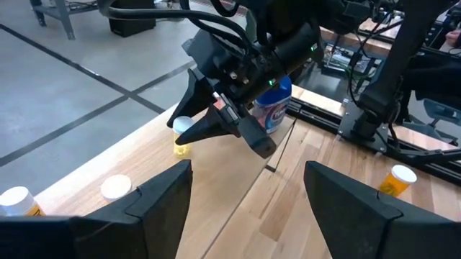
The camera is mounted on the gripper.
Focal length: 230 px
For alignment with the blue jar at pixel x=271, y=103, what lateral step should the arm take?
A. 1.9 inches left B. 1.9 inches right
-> B
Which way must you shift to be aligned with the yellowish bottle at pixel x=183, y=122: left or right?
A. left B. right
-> A
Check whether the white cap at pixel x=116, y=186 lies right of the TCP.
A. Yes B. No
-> B
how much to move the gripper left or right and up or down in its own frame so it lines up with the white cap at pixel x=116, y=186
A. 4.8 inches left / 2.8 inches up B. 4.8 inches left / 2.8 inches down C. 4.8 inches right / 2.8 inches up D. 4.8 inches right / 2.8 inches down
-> B
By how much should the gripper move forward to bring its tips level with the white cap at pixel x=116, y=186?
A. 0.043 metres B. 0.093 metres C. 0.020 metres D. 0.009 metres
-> B
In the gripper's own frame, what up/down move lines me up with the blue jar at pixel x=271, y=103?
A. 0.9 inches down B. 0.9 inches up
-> A
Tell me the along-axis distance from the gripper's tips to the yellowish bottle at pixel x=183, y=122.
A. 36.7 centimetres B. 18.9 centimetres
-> B
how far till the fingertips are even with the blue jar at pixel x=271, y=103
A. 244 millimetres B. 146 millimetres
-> A
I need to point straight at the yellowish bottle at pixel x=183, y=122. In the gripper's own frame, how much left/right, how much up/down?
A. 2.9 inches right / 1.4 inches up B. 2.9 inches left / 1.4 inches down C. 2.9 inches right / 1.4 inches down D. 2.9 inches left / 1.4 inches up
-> B
